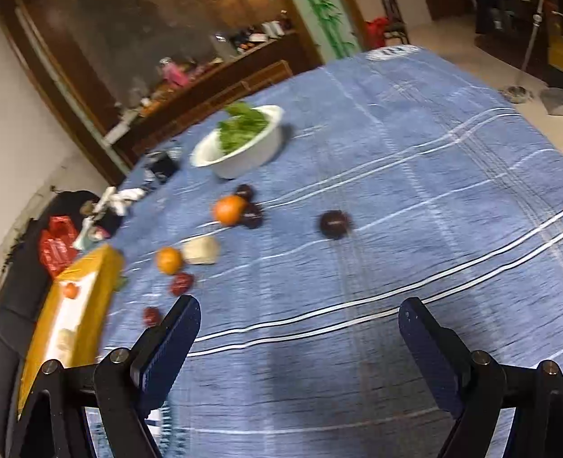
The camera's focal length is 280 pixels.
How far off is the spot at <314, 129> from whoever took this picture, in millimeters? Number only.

388

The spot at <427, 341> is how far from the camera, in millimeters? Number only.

74

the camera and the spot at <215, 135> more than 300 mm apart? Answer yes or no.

yes

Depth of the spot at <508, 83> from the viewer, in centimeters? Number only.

126.8

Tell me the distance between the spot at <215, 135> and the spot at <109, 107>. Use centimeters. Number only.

143.5

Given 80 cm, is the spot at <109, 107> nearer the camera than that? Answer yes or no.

no

